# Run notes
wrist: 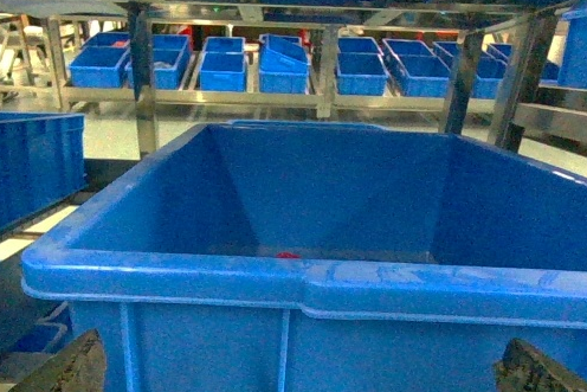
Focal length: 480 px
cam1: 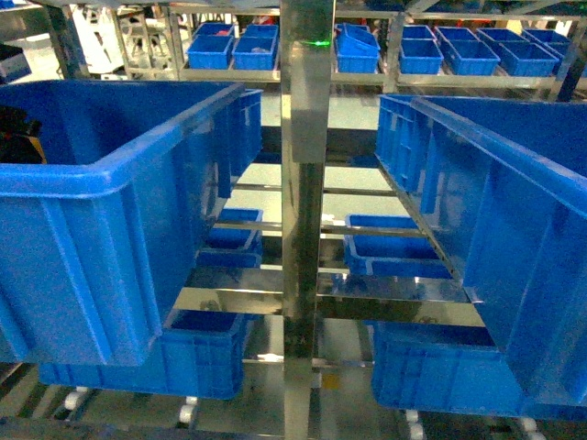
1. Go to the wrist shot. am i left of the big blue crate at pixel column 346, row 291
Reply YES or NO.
YES
